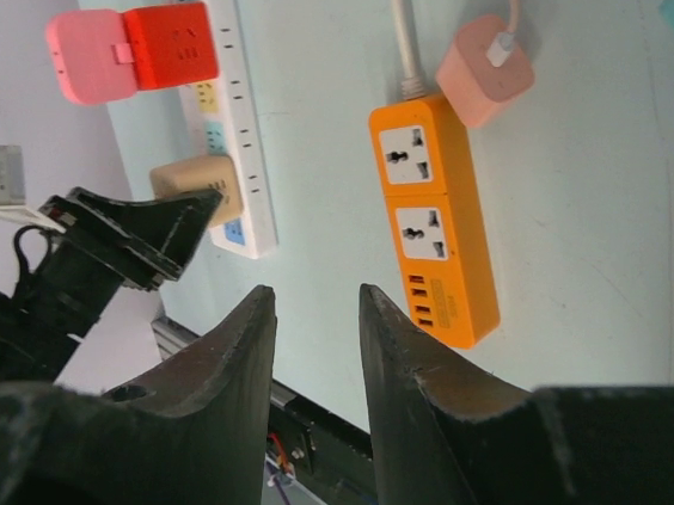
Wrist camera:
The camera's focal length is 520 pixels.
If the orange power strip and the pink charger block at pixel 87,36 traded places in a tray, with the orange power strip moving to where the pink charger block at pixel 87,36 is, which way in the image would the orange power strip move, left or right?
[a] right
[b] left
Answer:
[b] left
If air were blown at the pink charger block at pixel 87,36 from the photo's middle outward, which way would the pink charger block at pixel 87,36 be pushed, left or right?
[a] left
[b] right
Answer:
[a] left
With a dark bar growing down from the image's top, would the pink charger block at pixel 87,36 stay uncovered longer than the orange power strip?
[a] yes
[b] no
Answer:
[b] no
